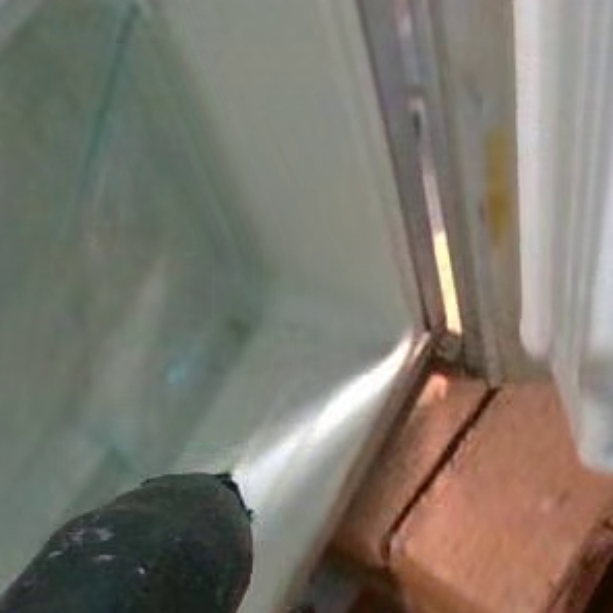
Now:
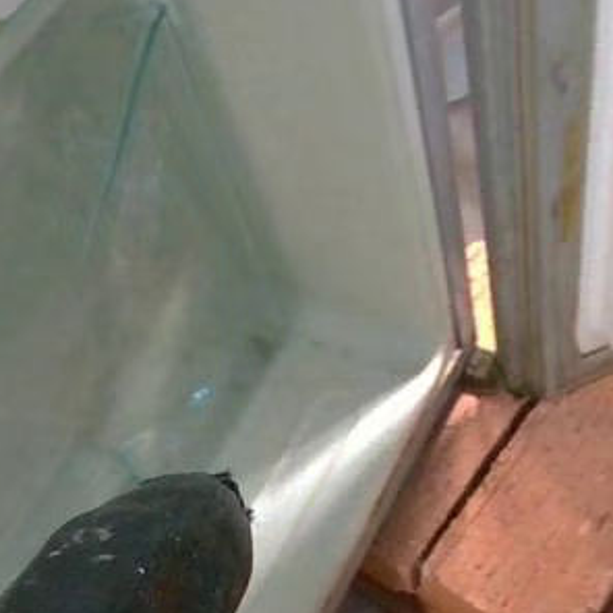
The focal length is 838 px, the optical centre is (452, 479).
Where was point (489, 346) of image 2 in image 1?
[457, 329]
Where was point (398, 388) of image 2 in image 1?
[368, 370]
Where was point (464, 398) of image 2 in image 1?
[435, 379]
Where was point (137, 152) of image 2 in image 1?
[114, 142]
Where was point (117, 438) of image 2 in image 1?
[96, 414]
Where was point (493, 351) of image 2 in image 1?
[460, 334]
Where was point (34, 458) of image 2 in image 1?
[16, 433]
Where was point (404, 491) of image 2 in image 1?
[375, 468]
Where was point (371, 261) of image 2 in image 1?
[341, 248]
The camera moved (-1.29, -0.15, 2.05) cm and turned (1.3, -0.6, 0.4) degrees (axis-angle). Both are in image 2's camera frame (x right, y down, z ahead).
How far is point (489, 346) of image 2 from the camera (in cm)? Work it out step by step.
Match in image 1: (457, 329)
Lens distortion: small
Corrected for the turn = (457, 329) rotated by (-1.3, 0.6, -0.4) degrees = (465, 348)
Disparity in x = 465 - 489 = -24 px
Pixels from centre = 465 - 452 = 13 px
Depth = (focal length × move right - pixels from centre × move ahead) / disparity = (838 × (-1.29) - 13 × 2.05) / (-24) = (-1081.02 - 26.65) / (-24) = -1107.67 / (-24) = 46.2 cm
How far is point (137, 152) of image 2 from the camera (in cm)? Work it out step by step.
Match in image 1: (114, 142)
Lens distortion: small
Corrected for the turn = (114, 142) rotated by (-1.3, 0.6, -0.4) degrees = (125, 168)
Disparity in y = 168 - 152 = 16 px
Pixels from centre = 168 - 479 = -311 px
Depth = (focal length × move down - pixels from centre × move ahead) / disparity = (838 × (-0.15) - (-311) × 2.05) / 16 = (-125.7 - (-637.55)) / 16 = 511.85 / 16 = 32.0 cm
